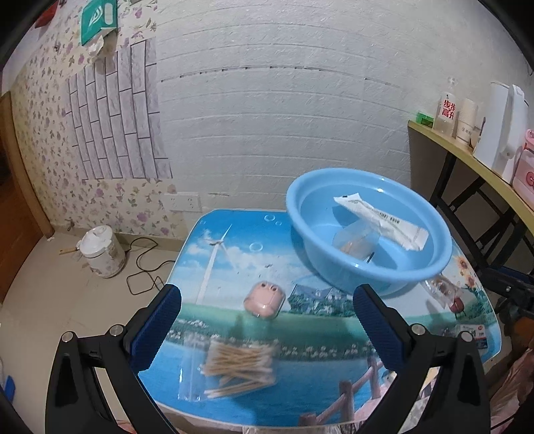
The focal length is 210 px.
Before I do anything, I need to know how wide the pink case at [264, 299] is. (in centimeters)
Looks like 4.2 cm.
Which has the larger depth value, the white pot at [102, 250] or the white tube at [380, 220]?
The white pot is further away.
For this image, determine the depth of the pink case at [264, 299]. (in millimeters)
Roughly 224 mm from the viewpoint.
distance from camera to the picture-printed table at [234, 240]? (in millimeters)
Depth: 342 mm.
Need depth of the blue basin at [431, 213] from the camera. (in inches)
10.2 in or so.
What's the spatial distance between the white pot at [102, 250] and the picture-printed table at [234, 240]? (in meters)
Roughly 0.870 m in a straight line.
